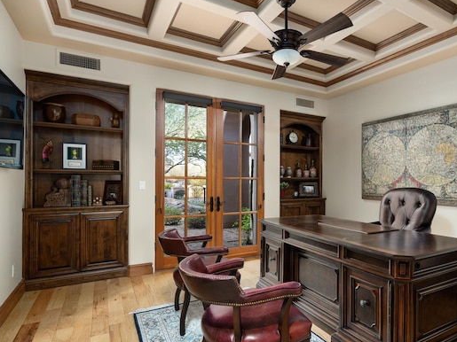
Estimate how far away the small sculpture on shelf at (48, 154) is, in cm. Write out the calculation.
Opposite edges: (51, 140), (44, 167)
Real size ≈ 35.6 cm
Apparent size = √((51 - 44)² + (167 - 140)²) = 28 px
Focal length ≈ 290 px
Depth = focal length × real size / apparent size = 290 × 35.6 / 28 = 368.7 cm
